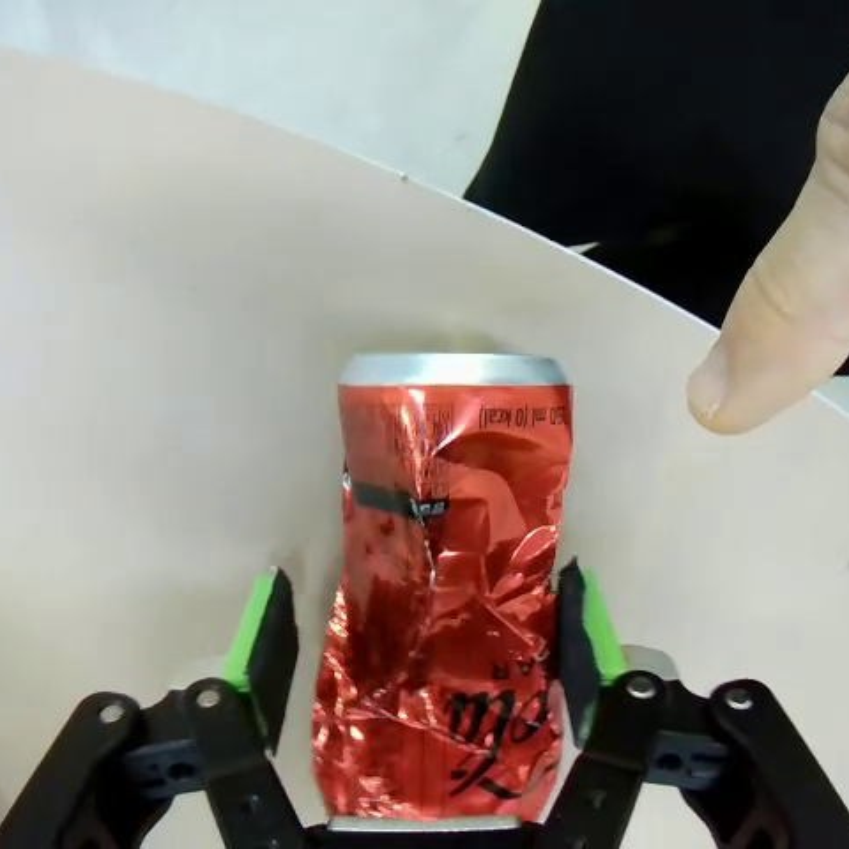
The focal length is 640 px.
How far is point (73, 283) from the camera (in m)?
0.15
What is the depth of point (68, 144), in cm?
15.0
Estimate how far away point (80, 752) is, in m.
0.08
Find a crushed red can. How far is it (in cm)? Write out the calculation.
Location: (437, 706)
Edges: (341, 582), (551, 590)
Size in pixels = √((551 − 341)² + (590 − 582)²) = 210 px
True size ≈ 4.5 cm
Depth = focal length × true size / size in pixels = 640 × 4.5 / 210 = 13.7 cm
